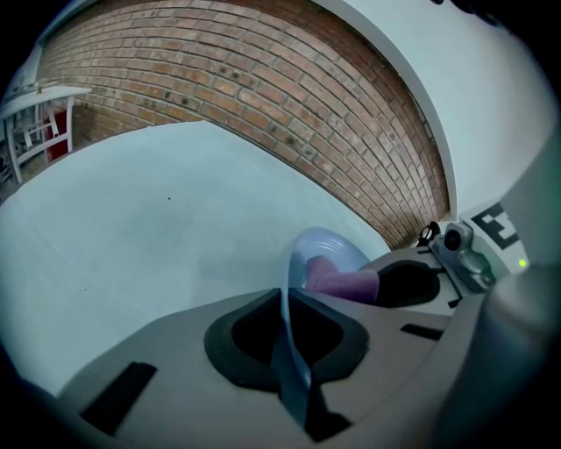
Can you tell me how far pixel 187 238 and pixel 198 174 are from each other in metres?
0.115

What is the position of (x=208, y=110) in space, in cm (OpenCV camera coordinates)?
(-29.6, -45.7, 39.6)

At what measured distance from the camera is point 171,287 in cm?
7.5

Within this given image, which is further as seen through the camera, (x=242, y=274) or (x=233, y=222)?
(x=233, y=222)

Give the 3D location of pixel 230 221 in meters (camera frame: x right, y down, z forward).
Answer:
(-0.062, -0.002, 0.155)

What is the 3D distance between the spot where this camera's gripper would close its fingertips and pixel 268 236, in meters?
0.080

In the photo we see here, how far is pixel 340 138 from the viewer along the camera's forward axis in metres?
0.493

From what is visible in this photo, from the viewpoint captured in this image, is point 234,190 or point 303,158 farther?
point 303,158

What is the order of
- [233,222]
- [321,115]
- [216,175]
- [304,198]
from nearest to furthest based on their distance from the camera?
[233,222] → [216,175] → [304,198] → [321,115]

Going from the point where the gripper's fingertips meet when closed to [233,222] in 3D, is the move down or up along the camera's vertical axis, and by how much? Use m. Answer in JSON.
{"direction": "up", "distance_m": 0.054}

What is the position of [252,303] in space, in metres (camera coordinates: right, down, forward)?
(-0.019, 0.053, 0.078)

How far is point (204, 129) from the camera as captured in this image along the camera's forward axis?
0.315 meters

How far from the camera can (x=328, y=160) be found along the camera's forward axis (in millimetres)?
556

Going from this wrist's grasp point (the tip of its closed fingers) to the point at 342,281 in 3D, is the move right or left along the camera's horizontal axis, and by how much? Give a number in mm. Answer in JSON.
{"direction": "right", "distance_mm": 46}

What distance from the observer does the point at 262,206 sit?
0.713ft

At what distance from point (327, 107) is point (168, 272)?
2.178ft

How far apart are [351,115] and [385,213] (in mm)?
651

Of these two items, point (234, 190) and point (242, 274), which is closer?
point (242, 274)

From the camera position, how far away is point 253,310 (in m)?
0.070

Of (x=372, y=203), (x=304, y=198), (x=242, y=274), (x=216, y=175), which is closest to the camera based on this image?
(x=242, y=274)

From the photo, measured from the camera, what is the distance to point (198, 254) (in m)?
0.106

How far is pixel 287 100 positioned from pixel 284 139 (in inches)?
6.31

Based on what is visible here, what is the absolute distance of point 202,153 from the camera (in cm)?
22.2

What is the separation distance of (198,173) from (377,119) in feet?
2.384

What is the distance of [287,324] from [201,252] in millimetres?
99

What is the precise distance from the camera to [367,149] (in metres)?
0.517

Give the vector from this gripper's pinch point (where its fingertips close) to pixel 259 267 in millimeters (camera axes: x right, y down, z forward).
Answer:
(-32, -5, 25)
